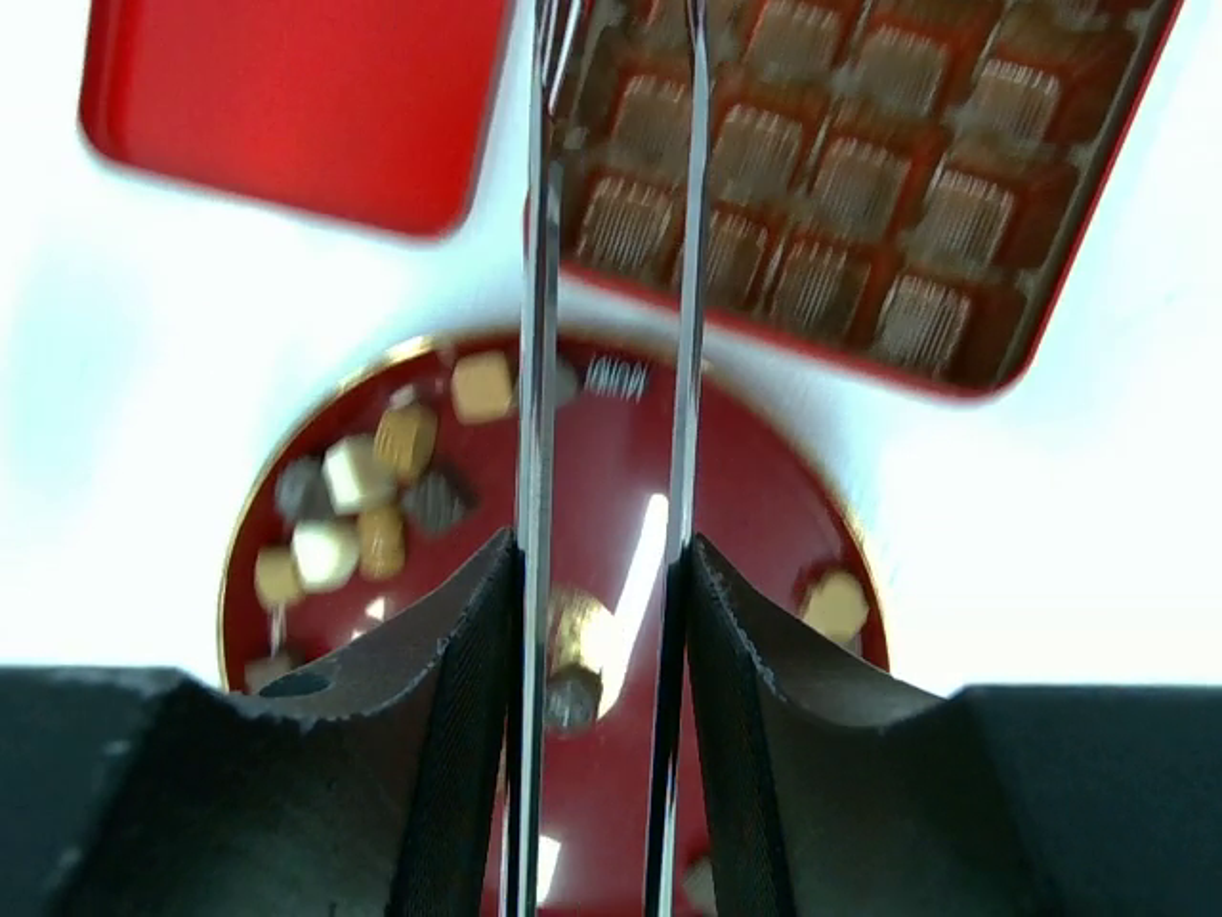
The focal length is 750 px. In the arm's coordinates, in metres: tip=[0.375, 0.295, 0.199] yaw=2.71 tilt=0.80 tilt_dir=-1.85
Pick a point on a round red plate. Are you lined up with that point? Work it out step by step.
Round red plate: pixel (766, 507)
Spot straight below the gripper: (671, 463)
Offset right in the image ≈ 0.041 m
Offset up in the image ≈ -0.019 m
Image right, in the arm's axes = (cos(yaw), sin(yaw)) = (cos(2.71), sin(2.71)) = (-0.908, 0.418)
Image up, in the arm's axes = (-sin(yaw), cos(yaw)) = (-0.418, -0.908)
Move = offset right × image right + offset up × image up = 0.041 × (-0.908, 0.418) + (-0.019) × (-0.418, -0.908) = (-0.029, 0.034) m
New position = tip + move = (0.375, 0.295) + (-0.029, 0.034) = (0.346, 0.329) m
Length of the move = √((-0.029)² + 0.034²) = 0.045 m
Lined up (within 0.02 m)? 0.045 ≥ 0.02, so no
